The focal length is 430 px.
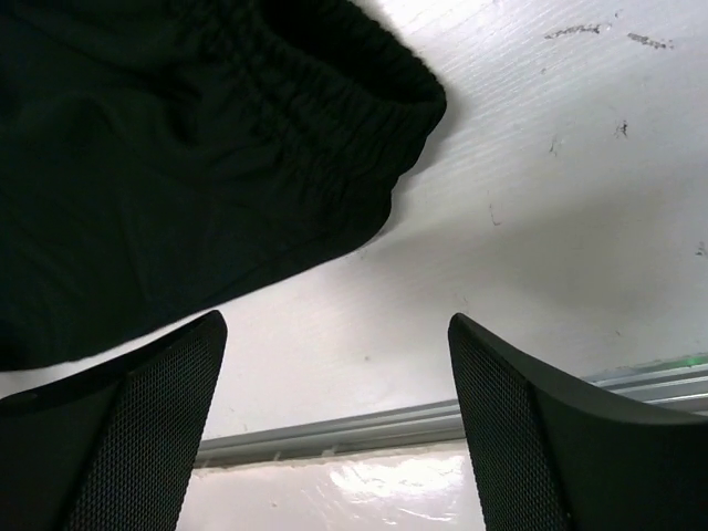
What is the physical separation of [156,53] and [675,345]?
0.805ft

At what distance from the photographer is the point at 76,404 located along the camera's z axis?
7.3cm

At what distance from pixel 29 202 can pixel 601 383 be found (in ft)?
1.087

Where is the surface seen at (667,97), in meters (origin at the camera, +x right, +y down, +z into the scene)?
(0.100, -0.055, 0.136)

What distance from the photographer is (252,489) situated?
368mm

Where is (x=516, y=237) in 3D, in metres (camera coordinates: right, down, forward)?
(0.066, -0.014, 0.177)

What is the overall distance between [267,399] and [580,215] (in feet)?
0.743

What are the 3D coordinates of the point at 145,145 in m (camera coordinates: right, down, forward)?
(-0.094, -0.057, 0.194)

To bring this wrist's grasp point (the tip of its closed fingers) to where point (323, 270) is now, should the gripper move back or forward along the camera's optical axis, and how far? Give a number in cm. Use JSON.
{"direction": "forward", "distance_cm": 7.0}

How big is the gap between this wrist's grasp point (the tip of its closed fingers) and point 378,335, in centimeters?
8.6

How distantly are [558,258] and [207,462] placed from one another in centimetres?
34.1

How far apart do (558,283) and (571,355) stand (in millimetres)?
40

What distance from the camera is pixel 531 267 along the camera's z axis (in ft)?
0.597

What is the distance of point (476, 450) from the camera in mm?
118

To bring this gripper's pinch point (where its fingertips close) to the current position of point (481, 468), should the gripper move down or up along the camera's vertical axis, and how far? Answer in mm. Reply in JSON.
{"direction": "down", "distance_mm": 35}

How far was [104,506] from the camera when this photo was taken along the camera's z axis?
0.078 m

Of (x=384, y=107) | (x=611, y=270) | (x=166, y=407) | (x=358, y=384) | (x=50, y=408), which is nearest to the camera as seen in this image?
(x=50, y=408)

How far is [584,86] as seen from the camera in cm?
14.1

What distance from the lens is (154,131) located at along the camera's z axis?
0.186m

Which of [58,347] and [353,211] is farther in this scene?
[58,347]

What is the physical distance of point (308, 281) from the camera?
0.744ft

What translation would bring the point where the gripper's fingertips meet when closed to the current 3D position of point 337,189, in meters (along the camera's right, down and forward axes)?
(0.000, -0.048, 0.017)

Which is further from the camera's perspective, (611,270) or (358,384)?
(358,384)

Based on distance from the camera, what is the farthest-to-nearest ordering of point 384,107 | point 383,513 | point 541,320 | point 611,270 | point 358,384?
point 383,513, point 358,384, point 541,320, point 611,270, point 384,107

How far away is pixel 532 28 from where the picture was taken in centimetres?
13.8

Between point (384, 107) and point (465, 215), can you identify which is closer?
point (384, 107)

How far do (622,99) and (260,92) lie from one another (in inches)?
4.82
